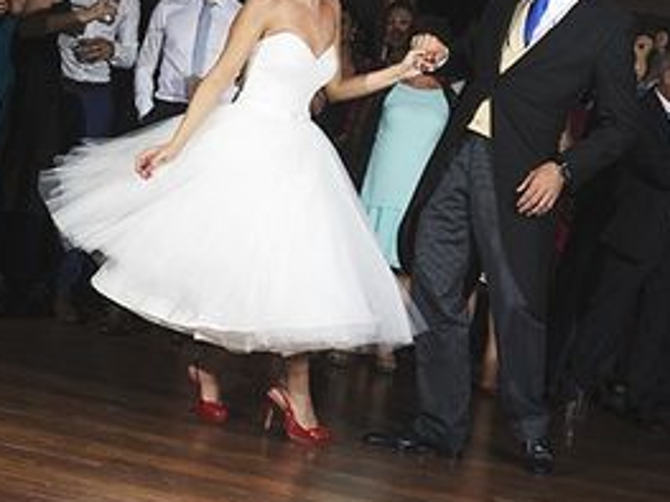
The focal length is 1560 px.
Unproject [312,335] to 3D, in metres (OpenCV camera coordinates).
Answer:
(-0.06, 0.20, 3.72)

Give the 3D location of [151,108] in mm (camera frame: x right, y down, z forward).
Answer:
(-727, -564, 6137)

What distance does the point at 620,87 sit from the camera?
4056mm

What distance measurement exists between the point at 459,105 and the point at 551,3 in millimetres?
353

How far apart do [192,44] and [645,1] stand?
5.27m

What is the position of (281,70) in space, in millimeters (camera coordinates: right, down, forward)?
(-134, -454, 3906)

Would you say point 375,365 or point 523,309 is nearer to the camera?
point 523,309

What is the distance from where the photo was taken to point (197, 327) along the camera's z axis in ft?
12.2

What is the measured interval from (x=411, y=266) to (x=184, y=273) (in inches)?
27.7

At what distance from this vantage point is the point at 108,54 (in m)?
5.86

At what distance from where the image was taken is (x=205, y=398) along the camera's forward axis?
405 cm

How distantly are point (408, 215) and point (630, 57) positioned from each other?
0.70 m

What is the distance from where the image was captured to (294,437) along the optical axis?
3972 millimetres

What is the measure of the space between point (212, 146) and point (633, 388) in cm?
310

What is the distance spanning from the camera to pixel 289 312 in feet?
12.2

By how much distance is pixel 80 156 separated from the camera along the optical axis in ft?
13.4

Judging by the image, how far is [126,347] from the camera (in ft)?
18.0

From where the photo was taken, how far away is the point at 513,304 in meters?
4.04

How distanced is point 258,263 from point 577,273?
10.5 feet

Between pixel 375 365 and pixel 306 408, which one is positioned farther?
pixel 375 365

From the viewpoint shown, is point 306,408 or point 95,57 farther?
point 95,57
